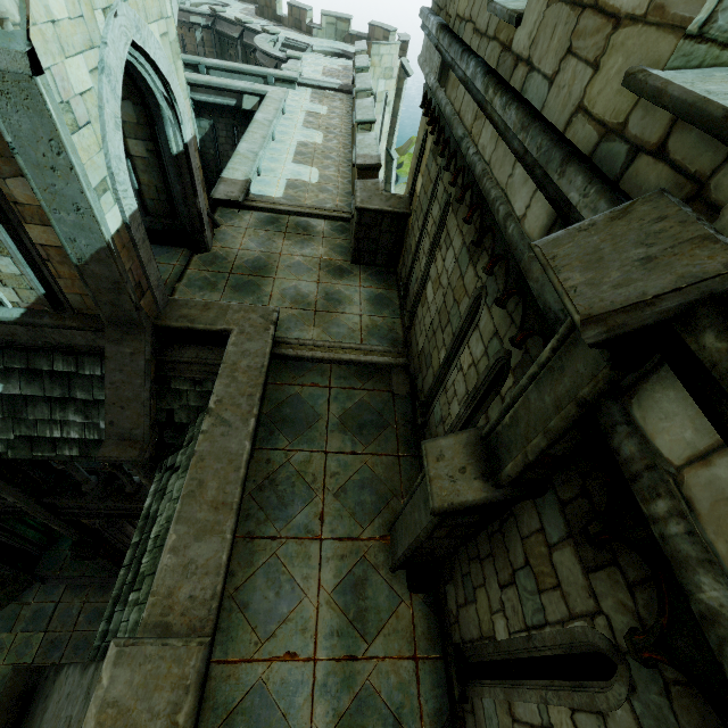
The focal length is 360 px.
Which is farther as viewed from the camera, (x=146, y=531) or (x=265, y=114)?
(x=265, y=114)

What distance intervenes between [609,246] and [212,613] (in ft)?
15.2

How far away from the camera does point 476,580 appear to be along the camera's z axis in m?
3.71

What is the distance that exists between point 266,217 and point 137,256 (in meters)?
5.16

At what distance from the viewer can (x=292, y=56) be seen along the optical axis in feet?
69.5

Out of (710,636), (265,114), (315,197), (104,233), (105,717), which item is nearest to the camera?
(710,636)

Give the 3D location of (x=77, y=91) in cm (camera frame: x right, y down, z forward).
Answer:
(-319, -304, 406)

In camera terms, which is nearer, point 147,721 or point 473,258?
point 147,721

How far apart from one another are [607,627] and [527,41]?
4.30 metres

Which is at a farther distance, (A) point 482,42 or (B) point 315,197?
(B) point 315,197

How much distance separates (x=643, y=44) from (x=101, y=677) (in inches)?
235

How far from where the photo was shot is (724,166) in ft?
4.66

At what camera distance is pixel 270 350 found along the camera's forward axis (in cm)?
623

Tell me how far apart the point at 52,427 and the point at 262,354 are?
14.1 feet

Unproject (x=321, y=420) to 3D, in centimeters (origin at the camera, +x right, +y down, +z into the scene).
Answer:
(-73, 96, 624)

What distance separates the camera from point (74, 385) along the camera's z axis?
21.8 feet

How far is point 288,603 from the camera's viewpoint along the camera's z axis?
450 centimetres

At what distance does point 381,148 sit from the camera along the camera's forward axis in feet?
87.5

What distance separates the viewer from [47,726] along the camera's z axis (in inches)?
145

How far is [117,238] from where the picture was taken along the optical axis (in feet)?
16.5

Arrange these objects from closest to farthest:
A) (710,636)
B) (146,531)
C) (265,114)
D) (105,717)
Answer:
(710,636) → (105,717) → (146,531) → (265,114)

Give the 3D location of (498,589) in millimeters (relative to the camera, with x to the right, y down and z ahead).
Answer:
(1208, 2023, 3262)

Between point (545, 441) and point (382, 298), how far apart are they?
259 inches
